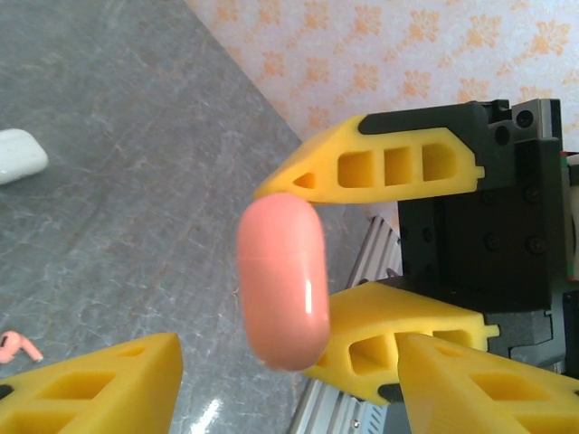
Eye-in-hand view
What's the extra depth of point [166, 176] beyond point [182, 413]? 4.6 inches
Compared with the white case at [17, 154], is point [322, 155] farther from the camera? no
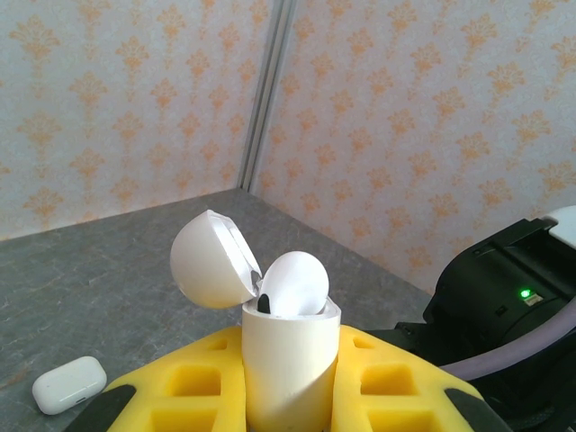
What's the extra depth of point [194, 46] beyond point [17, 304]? 9.7 inches
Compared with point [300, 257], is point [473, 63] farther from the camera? yes
